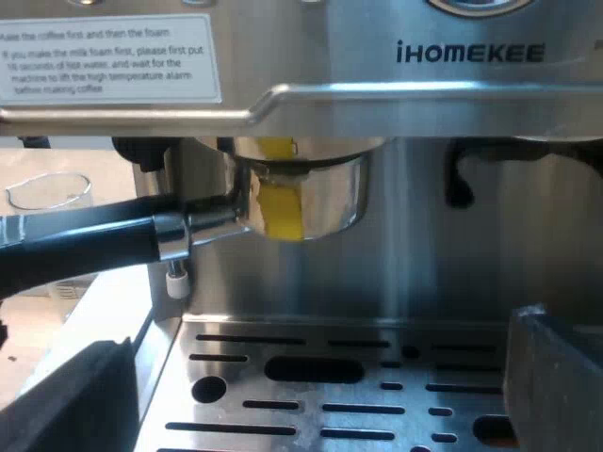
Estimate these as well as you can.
By my estimate, the surface at (289, 427) is 293 mm from the camera.
From where the picture was taken, the surface at (453, 82) is about 162 mm away.
The camera depth at the wand at (174, 281) is 339 mm.
